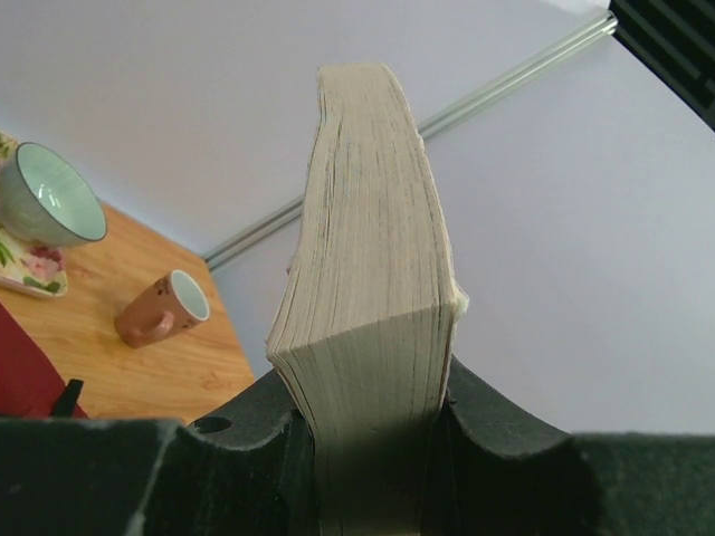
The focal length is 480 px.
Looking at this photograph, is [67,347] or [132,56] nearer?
[67,347]

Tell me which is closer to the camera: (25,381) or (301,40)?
(25,381)

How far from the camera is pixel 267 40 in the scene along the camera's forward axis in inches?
25.00

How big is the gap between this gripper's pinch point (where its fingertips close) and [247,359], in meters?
0.806

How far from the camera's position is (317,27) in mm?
655

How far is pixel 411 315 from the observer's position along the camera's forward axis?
73 millimetres

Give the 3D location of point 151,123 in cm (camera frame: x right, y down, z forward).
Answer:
(-27.3, -19.2, 65.3)

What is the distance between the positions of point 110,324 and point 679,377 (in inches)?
31.94

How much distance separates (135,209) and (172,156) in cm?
11.5

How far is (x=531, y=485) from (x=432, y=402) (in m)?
0.041

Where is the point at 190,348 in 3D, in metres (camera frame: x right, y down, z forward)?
(-0.237, 0.116, 0.697)

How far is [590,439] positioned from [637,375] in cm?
84.5

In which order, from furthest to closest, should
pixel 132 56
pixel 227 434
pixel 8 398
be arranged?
1. pixel 132 56
2. pixel 8 398
3. pixel 227 434

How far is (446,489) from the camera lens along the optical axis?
0.244ft

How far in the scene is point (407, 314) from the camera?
73mm

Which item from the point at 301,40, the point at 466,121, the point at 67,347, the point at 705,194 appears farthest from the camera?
the point at 466,121

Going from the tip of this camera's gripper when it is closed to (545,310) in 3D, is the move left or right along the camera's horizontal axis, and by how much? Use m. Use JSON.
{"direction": "right", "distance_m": 0.316}

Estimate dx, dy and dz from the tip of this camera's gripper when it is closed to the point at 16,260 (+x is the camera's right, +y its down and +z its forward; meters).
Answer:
(-0.329, -0.026, 0.320)

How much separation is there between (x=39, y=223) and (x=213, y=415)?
1.547ft

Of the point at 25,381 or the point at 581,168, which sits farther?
the point at 581,168

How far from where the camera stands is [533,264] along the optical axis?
83.9 centimetres

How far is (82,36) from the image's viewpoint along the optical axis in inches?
20.48

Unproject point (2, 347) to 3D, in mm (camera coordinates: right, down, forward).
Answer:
(-236, 53, 328)

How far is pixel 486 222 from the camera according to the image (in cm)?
88.2

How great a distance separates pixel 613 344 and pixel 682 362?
0.103 meters

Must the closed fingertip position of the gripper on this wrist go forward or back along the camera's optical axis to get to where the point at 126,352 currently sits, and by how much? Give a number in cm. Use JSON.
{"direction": "forward", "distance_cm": 40.6}

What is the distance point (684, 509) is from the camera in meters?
0.029
